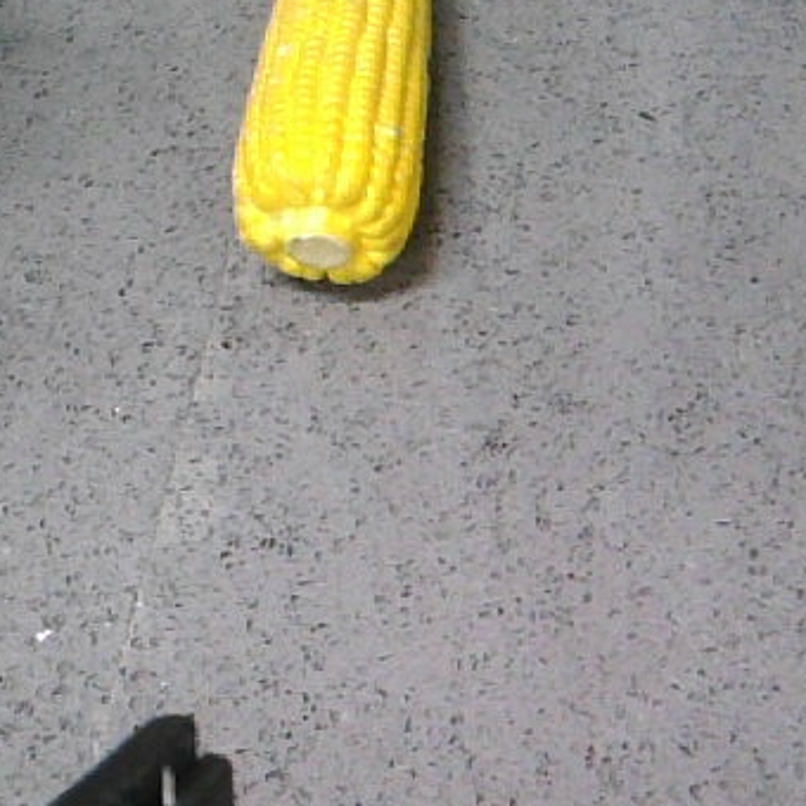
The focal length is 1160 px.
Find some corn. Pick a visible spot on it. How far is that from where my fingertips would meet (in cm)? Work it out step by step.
Where the fingertips would meet: pixel (539, 793), depth ≈ 11.7 cm
Corn: pixel (330, 145), depth ≈ 31.1 cm
Ahead = object depth − fingertip depth = 31.1 − 11.7 = 19.4 cm
Right of the fingertips ≈ -5.0 cm
Down from the fingertips ≈ -11.9 cm
Straight-line distance = √(ahead² + right² + down²) = √(19.4² + (-5.0)² + (-11.9)²) = 23.3 cm
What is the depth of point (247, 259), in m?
0.348
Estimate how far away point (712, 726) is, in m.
0.267
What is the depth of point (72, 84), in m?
0.391
